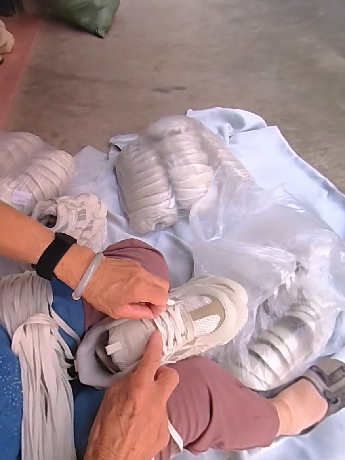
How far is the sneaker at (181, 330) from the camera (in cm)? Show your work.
Opposite edges: (75, 369), (246, 295)
True span across the view: about 29.1 cm
Apparent span = sqrt((246 - 75)^2 + (369 - 295)^2) = 186 px
Focal length: about 250 px
Depth = focal length * true span / apparent span = 250 * 29.1 / 186 = 39.1 cm
